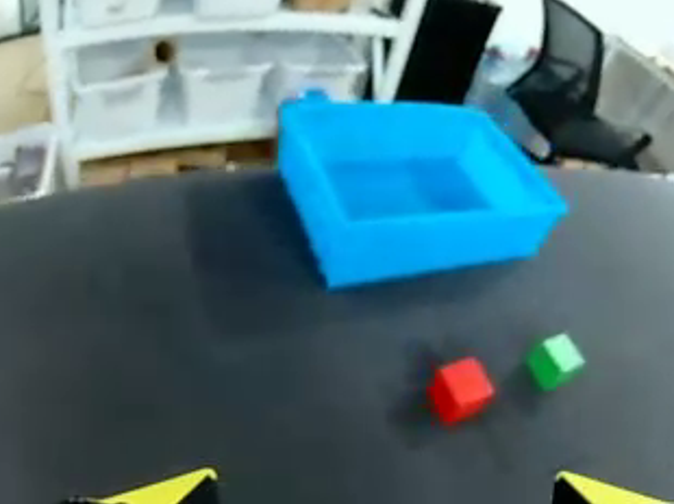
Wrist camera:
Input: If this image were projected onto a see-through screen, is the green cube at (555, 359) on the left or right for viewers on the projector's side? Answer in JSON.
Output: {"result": "right"}
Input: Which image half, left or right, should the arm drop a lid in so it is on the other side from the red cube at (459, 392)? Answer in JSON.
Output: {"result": "left"}
